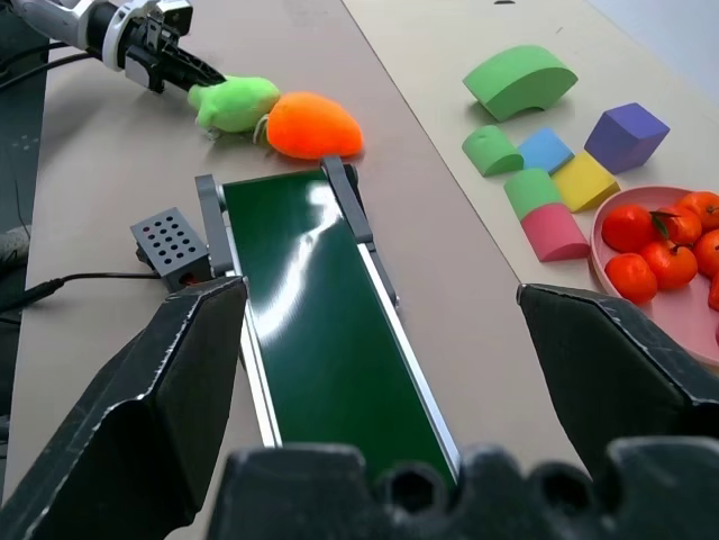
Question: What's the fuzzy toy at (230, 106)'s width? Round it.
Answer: 2 in.

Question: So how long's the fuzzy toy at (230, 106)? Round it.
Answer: 3 in.

